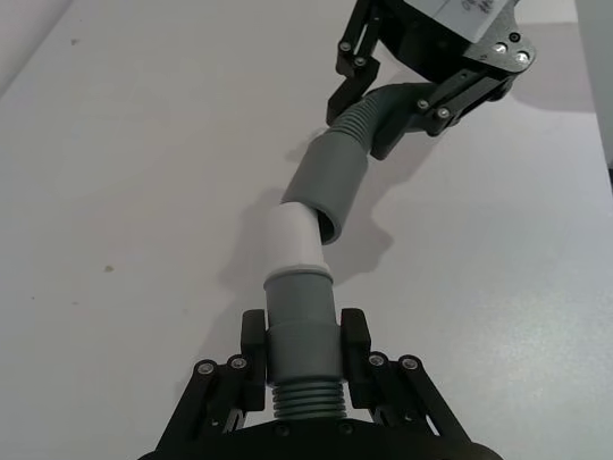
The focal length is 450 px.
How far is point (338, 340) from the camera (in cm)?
15.0
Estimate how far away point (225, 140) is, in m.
0.346
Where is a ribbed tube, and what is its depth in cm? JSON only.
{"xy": [308, 398], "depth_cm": 14.1}
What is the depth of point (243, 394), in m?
0.139
